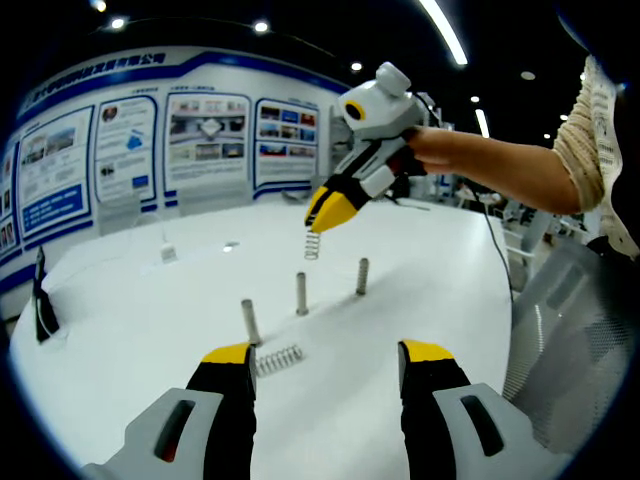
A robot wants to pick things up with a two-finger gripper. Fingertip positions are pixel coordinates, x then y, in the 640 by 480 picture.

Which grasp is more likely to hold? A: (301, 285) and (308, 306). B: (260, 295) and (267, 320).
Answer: A

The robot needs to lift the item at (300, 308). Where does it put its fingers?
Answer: [[289, 304], [311, 287]]

